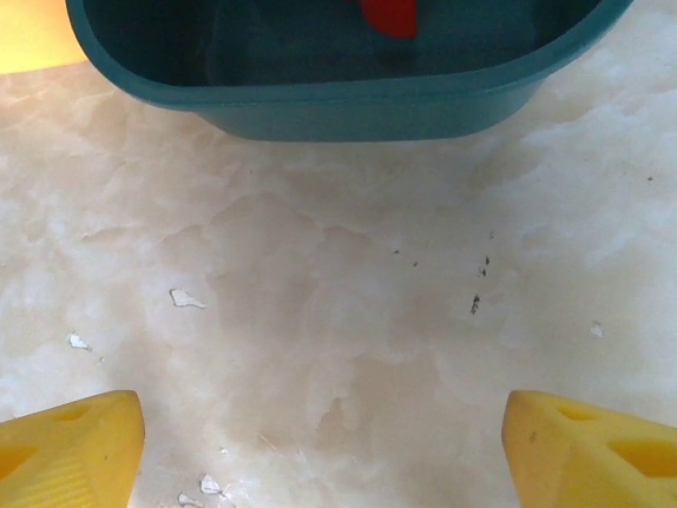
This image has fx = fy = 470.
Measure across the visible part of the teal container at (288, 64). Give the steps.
True span ≈ 13.6 cm
Edges: (81, 46), (589, 46)
Span in pixels = 589 − 81 = 508 px
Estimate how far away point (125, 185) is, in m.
0.203
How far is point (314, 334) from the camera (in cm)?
17.6
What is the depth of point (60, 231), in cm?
20.7
